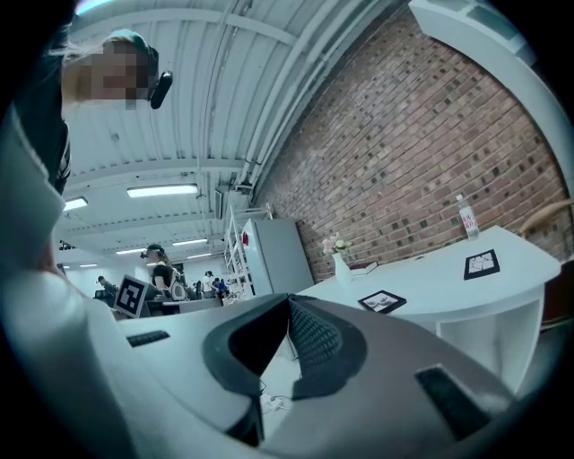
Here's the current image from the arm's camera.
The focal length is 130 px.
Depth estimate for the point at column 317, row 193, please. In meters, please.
1.348 m

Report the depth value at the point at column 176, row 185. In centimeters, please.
175.6 cm

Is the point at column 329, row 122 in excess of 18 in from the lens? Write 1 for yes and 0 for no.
1

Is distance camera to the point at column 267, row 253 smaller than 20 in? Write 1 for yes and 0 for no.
0

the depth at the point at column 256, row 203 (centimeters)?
293.8 cm

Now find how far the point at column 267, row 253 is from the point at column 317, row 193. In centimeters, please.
79.8 cm

